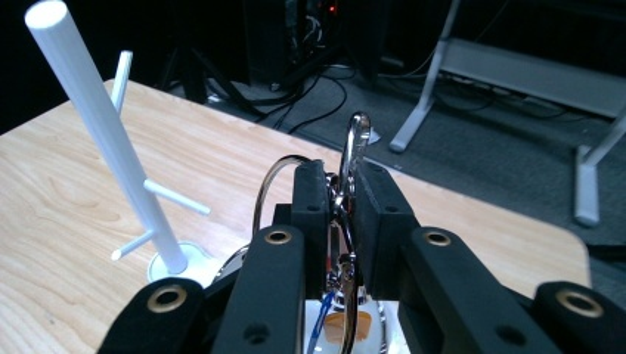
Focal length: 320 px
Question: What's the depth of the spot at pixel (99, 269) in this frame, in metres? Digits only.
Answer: 0.341

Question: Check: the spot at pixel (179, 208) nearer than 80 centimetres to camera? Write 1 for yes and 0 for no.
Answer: 1

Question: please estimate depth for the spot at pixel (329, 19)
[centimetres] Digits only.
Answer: 178.7

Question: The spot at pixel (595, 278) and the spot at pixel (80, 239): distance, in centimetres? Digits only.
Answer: 134.1

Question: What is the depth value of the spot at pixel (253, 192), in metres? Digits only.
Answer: 0.419

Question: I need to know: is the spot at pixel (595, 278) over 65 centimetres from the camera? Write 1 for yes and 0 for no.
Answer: 1

